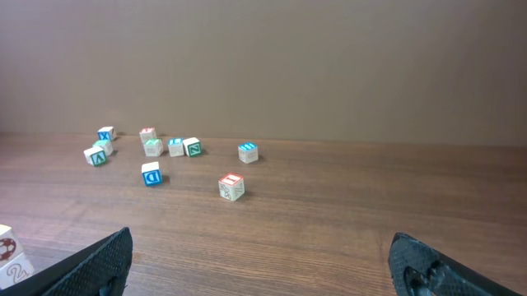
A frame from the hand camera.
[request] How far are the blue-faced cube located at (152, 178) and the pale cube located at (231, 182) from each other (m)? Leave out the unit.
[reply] 0.160
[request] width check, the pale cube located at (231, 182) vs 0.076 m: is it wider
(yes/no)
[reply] No
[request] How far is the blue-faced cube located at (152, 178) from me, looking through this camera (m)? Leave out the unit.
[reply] 0.483
